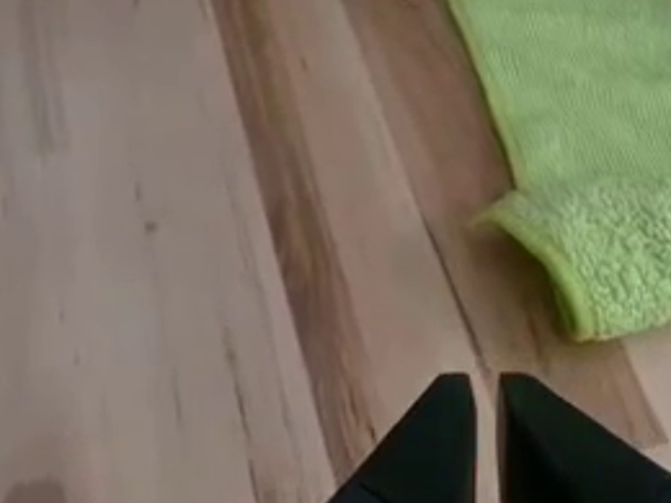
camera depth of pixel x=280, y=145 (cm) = 25.2
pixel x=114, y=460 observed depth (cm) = 19.0
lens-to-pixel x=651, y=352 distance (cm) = 22.8
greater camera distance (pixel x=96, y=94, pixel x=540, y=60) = pixel x=540, y=60
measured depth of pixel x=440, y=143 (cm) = 26.3
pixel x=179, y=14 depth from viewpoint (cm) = 27.9
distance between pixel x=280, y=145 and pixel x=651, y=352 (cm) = 12.3
